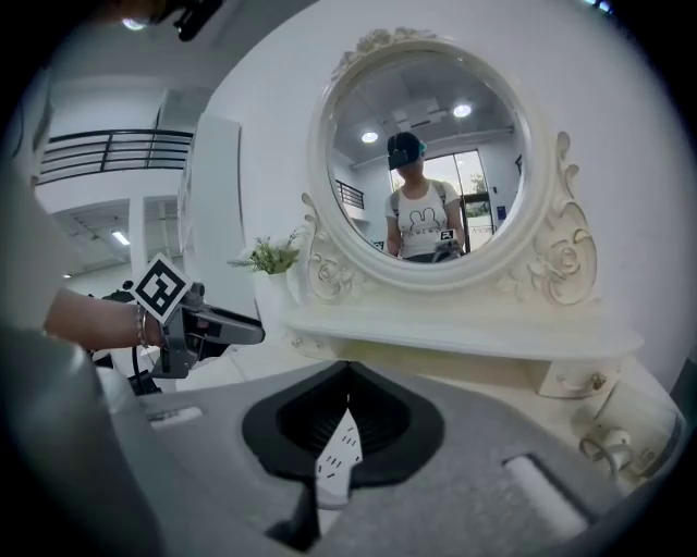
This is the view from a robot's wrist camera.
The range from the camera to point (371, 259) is 35.0 cm.
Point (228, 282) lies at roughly 70.1 cm from the camera.
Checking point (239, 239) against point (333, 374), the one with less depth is point (333, 374).
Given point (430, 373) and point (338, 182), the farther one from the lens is point (338, 182).
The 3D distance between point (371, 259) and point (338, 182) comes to 23.4 cm.
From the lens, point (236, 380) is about 28.4 cm away.
